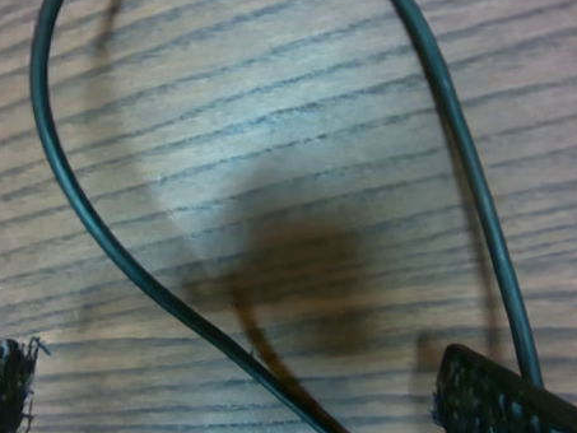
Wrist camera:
Prompt: Tell me how far into the scene the surface at column 75, row 386 sits, measured from the camera. Roughly is fine.
Response: About 12 centimeters.

Prompt: What distance separates the surface at column 46, row 60 from the camera? Roughly is fine.
Response: 11 centimeters.

Prompt: What distance is the surface at column 120, row 87 from the camera at? Roughly is fine.
Response: The depth is 12 centimeters.

Prompt: Straight-line distance, the surface at column 135, row 214 to the surface at column 46, row 60? Roughly is fine.
Response: 5 centimeters or so.

Prompt: Distance from camera to the surface at column 70, row 61: does it exceed 6 centimeters? True or false?
Response: True.

Prompt: Please tell me the depth of the surface at column 347, row 355 as seen from the camera. Roughly is fine.
Response: Estimated at 12 centimeters.

Prompt: I want to know how far the surface at column 135, row 214 is from the camera. Roughly is fine.
Response: The camera is 12 centimeters from the surface at column 135, row 214.

